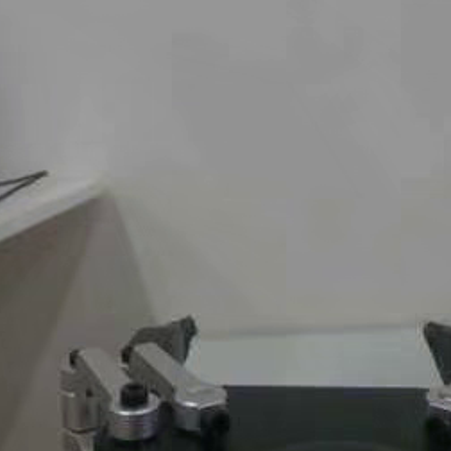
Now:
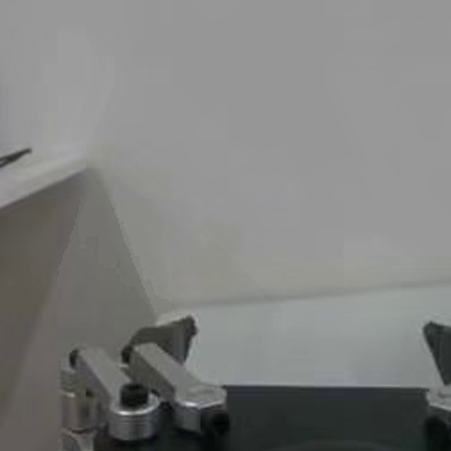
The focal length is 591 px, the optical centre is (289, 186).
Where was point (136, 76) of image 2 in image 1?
[155, 101]
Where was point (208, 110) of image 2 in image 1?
[226, 137]
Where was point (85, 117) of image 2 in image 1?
[101, 140]
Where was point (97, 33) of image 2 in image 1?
[117, 57]
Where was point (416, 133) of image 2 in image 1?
[436, 167]
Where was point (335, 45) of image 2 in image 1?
[357, 76]
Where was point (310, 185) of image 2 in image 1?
[327, 216]
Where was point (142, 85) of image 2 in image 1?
[160, 110]
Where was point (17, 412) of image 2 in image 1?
[20, 437]
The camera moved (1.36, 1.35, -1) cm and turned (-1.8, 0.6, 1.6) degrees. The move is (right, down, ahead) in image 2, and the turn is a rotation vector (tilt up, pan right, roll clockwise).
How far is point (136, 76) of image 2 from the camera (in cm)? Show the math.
Same point in image 1: (155, 101)
Lens distortion: small
With the camera's turn undone = (155, 101) rotated by (1.8, -0.6, -1.6) degrees = (145, 86)
Disparity in y = 86 - 76 = 10 px
Pixels from centre = 86 - 186 = -100 px
Depth = (focal length * move down - pixels from centre * move ahead) / disparity = (591 * 1.35 - (-100) * (-1)) / 10 = (797.85 - 100) / 10 = 697.85 / 10 = 69.8 cm
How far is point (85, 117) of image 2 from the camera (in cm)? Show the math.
Same point in image 1: (101, 140)
Lens distortion: small
With the camera's turn undone = (101, 140) rotated by (1.8, -0.6, -1.6) degrees = (92, 126)
Disparity in y = 126 - 117 = 9 px, too small to triangulate
Depth by eye ≈ 72.6 cm
